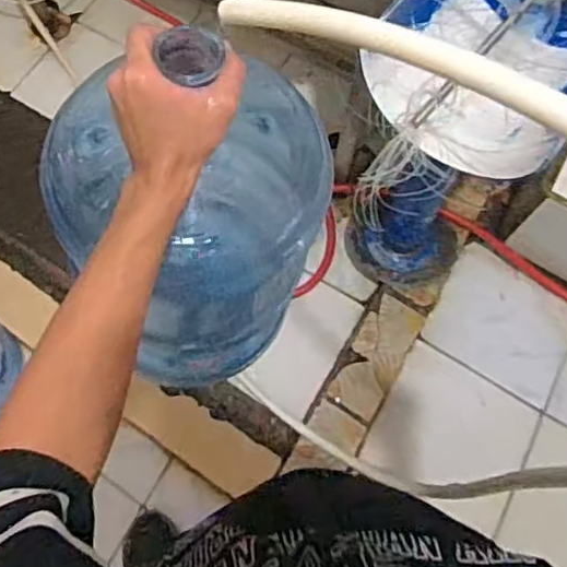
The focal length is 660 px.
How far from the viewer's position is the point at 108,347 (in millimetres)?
443

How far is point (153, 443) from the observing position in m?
1.405

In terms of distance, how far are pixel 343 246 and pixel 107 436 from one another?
1114 millimetres

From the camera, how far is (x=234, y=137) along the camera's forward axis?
29.70 inches

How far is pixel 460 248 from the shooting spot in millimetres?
1546

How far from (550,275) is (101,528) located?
105.6 centimetres

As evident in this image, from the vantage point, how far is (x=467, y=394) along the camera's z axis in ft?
4.859

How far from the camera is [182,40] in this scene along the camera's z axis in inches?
18.34

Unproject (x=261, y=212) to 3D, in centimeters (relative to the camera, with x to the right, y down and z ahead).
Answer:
(-3.0, -9.0, 79.6)

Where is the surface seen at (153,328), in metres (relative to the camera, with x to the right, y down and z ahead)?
(-0.155, 0.045, 0.780)

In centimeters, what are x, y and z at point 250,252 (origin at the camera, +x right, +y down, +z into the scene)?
(-4.4, -4.3, 81.0)

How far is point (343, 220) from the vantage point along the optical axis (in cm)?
149.9

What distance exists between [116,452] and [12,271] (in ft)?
1.498

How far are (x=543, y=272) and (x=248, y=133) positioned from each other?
999mm

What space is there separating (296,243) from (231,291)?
0.323 ft

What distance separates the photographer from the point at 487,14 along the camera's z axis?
1.067 m

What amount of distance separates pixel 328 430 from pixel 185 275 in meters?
0.706

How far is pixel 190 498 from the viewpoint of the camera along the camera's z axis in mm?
1403
